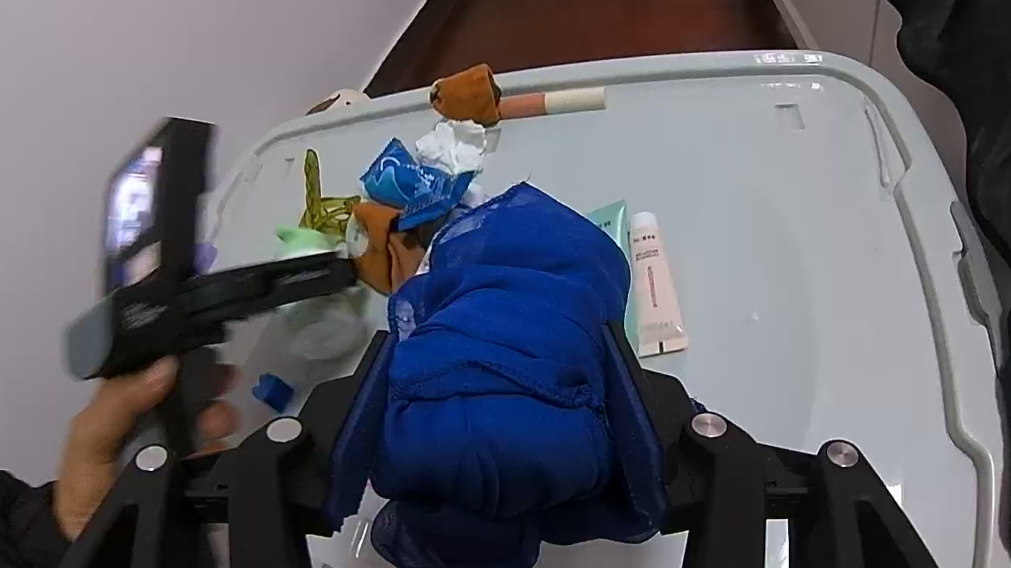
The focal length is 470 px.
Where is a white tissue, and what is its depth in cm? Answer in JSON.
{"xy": [453, 146], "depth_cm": 33.9}
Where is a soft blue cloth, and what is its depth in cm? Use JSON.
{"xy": [500, 454], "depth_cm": 8.6}
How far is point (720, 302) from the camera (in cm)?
22.3
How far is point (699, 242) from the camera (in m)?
0.249
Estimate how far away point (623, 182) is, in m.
0.293
